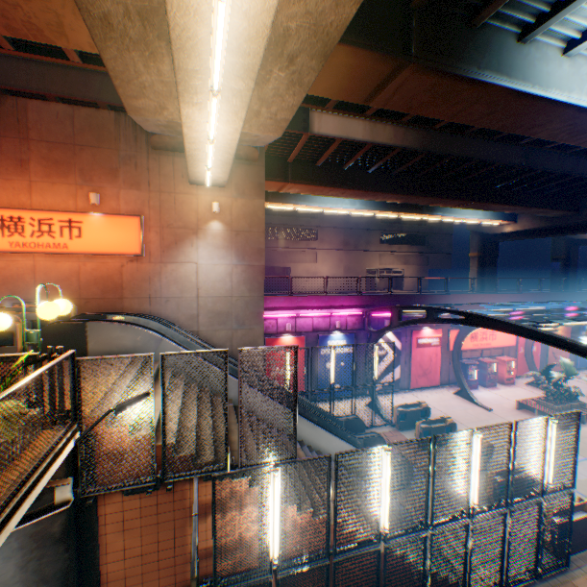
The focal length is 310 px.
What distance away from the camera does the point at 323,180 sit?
740 inches

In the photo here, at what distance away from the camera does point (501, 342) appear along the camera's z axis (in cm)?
2451

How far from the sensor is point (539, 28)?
787cm

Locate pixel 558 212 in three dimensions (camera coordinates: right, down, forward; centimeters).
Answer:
(2218, -676, 2534)

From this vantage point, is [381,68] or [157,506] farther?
[381,68]

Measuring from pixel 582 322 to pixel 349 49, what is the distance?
12.8m

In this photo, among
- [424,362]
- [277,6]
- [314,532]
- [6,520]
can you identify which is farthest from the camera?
[424,362]

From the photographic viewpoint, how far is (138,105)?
26.6 feet

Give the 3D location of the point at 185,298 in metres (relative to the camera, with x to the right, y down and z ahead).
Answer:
(-4.76, 0.20, 13.70)

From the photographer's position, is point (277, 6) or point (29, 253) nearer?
point (277, 6)

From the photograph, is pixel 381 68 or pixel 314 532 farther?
pixel 381 68

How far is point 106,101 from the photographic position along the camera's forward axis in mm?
12369

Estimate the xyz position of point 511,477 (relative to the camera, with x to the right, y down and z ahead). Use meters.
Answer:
(5.84, 4.93, 8.15)

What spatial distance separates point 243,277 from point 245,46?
32.8ft

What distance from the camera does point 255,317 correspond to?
48.0 ft

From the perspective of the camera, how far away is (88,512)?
18.0ft

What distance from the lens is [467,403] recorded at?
20438 mm

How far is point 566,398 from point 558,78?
1827 centimetres

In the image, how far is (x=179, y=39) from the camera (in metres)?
4.93

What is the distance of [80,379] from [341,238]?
131 ft

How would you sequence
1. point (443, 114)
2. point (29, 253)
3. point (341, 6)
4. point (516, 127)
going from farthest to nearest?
1. point (29, 253)
2. point (516, 127)
3. point (443, 114)
4. point (341, 6)

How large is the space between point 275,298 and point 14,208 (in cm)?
1247

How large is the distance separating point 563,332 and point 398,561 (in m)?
28.6
